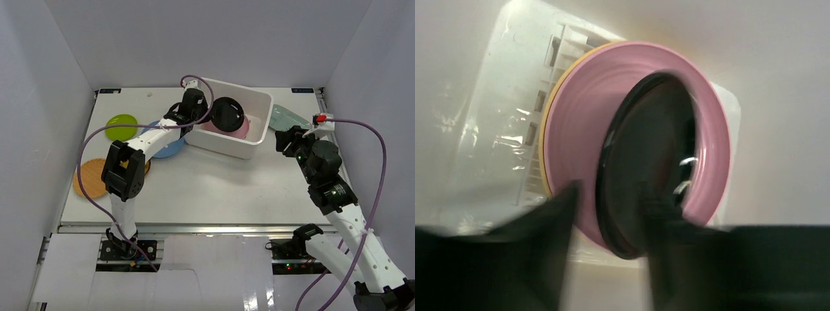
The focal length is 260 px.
The depth of the yellow plate @ (541, 143) is 7.7 inches.
Relative to the jaws, the side-to-side position of the yellow plate @ (541, 143) is 2.1 inches left.
